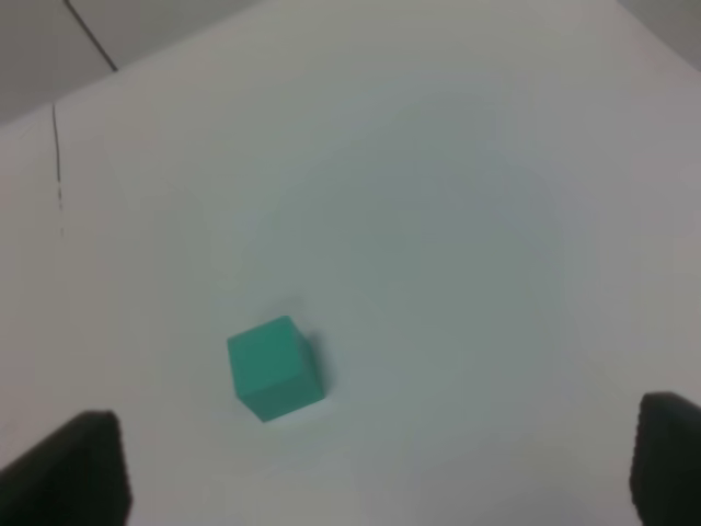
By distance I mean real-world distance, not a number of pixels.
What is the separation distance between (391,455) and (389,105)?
0.299 m

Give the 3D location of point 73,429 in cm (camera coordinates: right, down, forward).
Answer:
(-4.4, 2.6, 10.8)

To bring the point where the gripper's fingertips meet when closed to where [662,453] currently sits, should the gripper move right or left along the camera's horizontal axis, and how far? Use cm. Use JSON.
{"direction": "right", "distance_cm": 4.6}

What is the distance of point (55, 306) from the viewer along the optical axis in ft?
1.648

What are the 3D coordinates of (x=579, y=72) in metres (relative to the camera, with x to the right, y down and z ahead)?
(0.183, -0.153, 0.525)

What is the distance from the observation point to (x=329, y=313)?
1.452ft

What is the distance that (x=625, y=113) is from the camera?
0.489 m

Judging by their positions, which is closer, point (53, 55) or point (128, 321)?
point (128, 321)

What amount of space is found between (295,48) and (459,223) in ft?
0.902

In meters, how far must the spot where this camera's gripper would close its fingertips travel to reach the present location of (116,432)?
0.045

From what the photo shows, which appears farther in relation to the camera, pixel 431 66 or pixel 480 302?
pixel 431 66

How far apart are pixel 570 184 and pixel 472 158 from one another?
7.4 centimetres

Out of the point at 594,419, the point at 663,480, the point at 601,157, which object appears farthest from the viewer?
the point at 601,157

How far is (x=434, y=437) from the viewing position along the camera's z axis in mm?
376

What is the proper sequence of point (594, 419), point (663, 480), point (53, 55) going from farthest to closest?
1. point (53, 55)
2. point (594, 419)
3. point (663, 480)

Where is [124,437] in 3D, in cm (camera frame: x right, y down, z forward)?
(-14.2, 10.8, 42.2)

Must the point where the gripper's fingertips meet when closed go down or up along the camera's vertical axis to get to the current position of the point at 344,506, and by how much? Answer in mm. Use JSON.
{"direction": "down", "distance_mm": 101}

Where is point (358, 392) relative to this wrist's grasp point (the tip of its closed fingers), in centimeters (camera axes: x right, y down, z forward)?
(0.2, 4.6, 28.4)

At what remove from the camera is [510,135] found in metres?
0.501

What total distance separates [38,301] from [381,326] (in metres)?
0.270

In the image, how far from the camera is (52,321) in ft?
1.618

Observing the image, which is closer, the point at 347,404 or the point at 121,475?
the point at 121,475

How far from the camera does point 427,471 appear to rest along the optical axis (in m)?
0.366

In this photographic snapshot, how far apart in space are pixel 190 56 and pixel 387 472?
472 millimetres

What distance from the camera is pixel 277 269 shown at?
1.560 ft

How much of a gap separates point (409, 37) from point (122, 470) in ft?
1.800

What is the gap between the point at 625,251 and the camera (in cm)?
42.0
